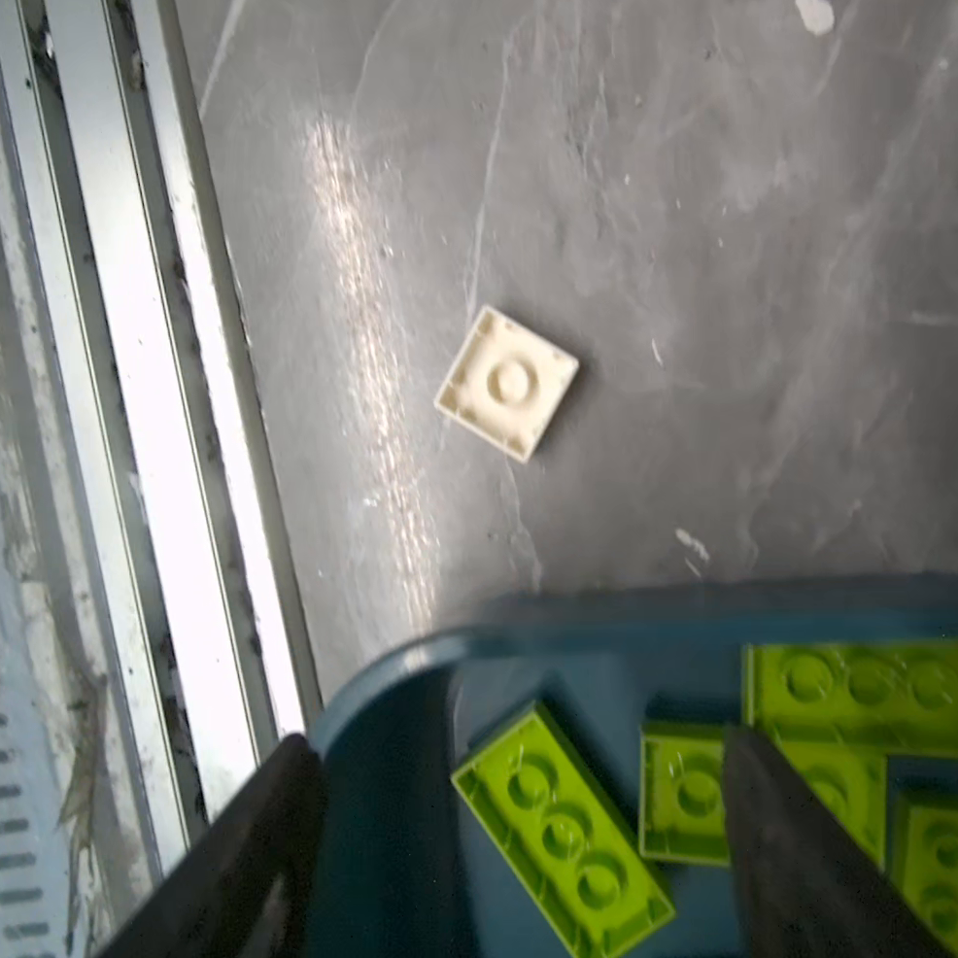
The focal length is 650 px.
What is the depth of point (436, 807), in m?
0.201
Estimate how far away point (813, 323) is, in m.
0.188
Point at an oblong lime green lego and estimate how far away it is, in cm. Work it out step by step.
Position in the image: (532, 794)
Edge pixels: (515, 873), (612, 805)
Size in the image = sqrt((612 - 515)^2 + (873 - 805)^2) = 118 px
Physical size ≈ 3.4 cm
Distance = focal length * physical size / size in the image = 650 * 3.4 / 118 = 18.7 cm
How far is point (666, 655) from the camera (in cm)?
19.0
